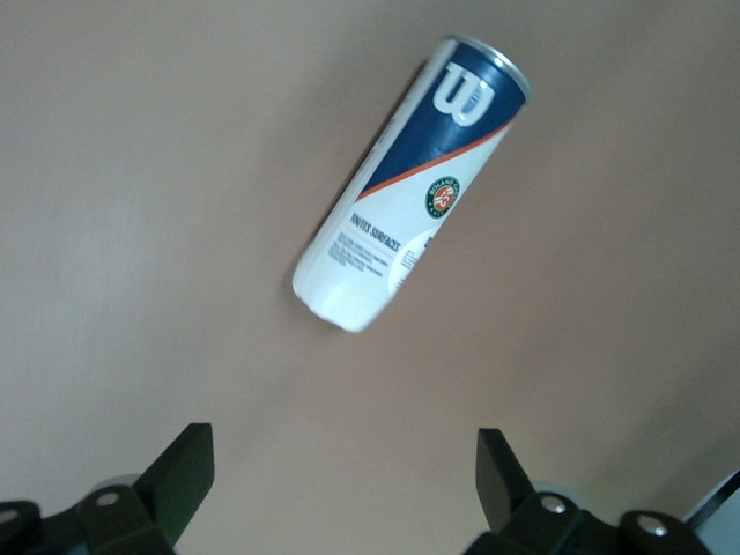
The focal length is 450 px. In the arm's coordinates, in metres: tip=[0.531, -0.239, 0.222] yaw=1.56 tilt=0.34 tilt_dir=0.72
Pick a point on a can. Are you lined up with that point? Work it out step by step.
Can: pixel (458, 109)
Going straight down, the gripper lands at: (300, 288)
Error right in the picture ≈ 0.109 m
Error up in the picture ≈ 0.121 m
Picture right, in the arm's axes = (cos(yaw), sin(yaw)) = (cos(1.56), sin(1.56)) = (0.011, 1.000)
Picture up, in the arm's axes = (-sin(yaw), cos(yaw)) = (-1.000, 0.011)
Move = error right × picture right + error up × picture up = 0.109 × (0.011, 1.000) + 0.121 × (-1.000, 0.011) = (-0.120, 0.110) m
Target = tip + move = (0.531, -0.239) + (-0.120, 0.110) = (0.411, -0.129) m
Distance to move = √((-0.120)² + 0.110²) = 0.163 m
Lined up (within 0.02 m)? 0.163 ≥ 0.02, so no
